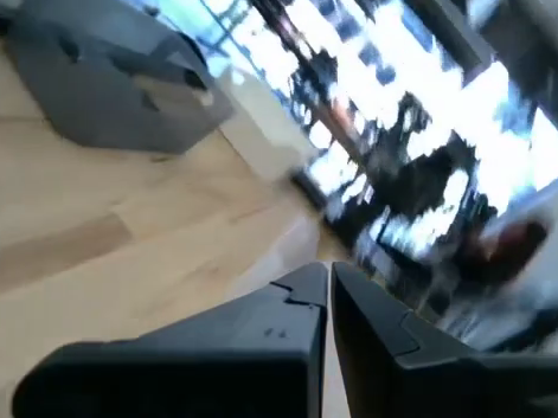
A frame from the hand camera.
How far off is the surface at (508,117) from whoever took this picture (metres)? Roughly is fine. 2.03 metres
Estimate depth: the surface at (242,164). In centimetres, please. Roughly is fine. 61 centimetres
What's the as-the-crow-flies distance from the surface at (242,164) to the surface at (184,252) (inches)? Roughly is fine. 11 inches
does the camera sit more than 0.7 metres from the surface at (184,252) nope
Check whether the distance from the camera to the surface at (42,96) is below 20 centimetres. nope
